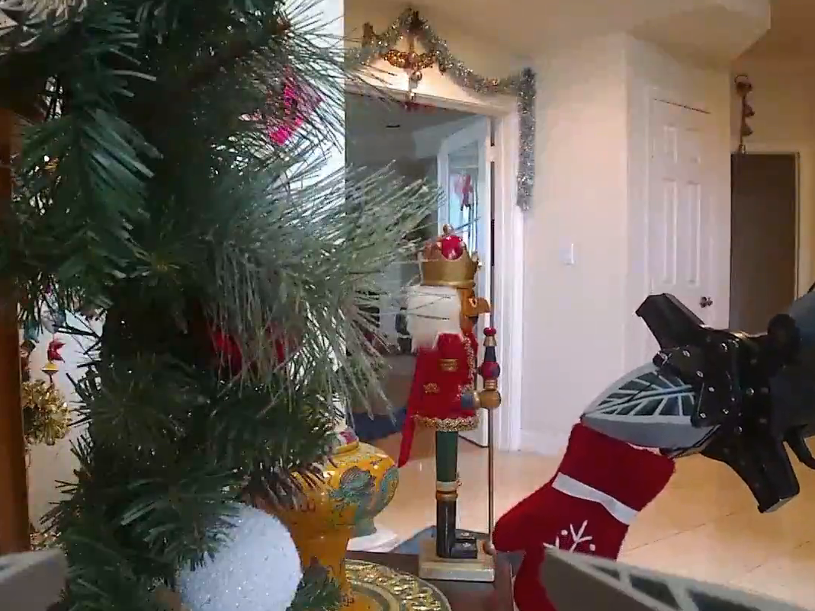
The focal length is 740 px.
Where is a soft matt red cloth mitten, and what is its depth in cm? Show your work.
Location: (577, 515)
Edge pixels: (514, 592), (632, 445)
Span in pixels = sqrt((632 - 514)^2 + (592 - 445)^2) = 189 px
Physical span ≈ 11.0 cm
Distance = focal length * physical span / span in pixels = 740 * 11.0 / 189 = 43.1 cm
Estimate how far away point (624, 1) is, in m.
3.275
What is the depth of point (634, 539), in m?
2.821
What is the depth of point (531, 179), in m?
4.076
